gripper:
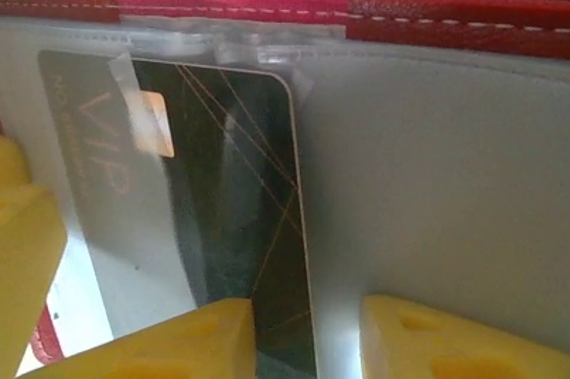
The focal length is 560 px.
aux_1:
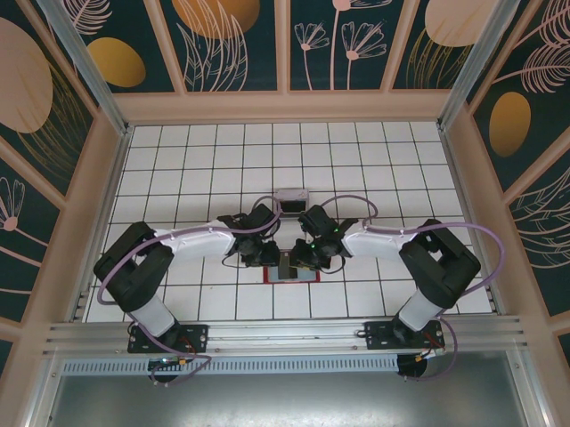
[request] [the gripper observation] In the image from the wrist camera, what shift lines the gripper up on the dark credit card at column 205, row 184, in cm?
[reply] 1.7 centimetres to the left and 2.1 centimetres up to line up with the dark credit card at column 205, row 184.
